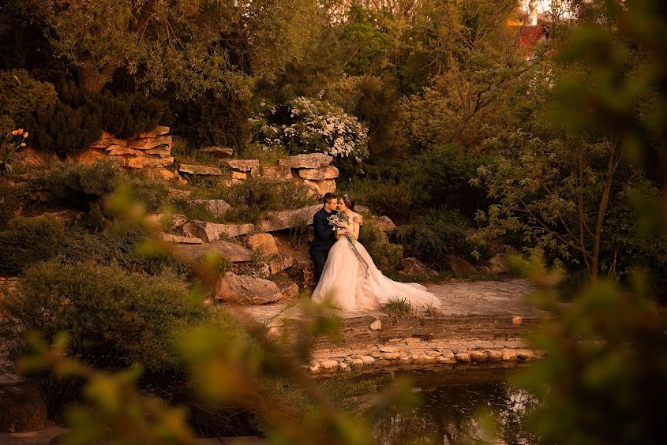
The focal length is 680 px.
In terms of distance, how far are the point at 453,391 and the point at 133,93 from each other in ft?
30.6

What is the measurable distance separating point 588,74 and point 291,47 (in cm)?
776

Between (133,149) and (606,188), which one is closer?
(606,188)

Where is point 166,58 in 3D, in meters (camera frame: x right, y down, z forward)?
(-3.26, -3.19, 13.37)

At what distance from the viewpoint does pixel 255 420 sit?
496 cm

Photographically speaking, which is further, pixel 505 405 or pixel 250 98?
pixel 250 98

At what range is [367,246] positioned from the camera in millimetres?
12752

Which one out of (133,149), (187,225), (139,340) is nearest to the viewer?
(139,340)

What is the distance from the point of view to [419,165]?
16.7 metres

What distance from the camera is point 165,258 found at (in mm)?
9479

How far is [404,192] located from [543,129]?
17.7 ft

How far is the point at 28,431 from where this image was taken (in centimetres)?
490

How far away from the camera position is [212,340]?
76 centimetres

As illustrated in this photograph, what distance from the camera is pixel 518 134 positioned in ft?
33.9

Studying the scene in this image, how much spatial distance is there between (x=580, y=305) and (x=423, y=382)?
7895mm

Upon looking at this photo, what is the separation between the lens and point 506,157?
1256 cm

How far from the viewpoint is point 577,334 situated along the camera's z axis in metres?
0.95

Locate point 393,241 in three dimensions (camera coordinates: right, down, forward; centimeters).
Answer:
(123, 38, 1403)

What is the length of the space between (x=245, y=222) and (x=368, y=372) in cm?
457

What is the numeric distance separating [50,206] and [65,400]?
21.3 feet

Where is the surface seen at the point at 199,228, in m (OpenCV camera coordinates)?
(-2.21, 0.10, 11.29)

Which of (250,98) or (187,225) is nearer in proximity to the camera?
(187,225)

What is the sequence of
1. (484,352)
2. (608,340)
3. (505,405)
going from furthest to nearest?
1. (484,352)
2. (505,405)
3. (608,340)
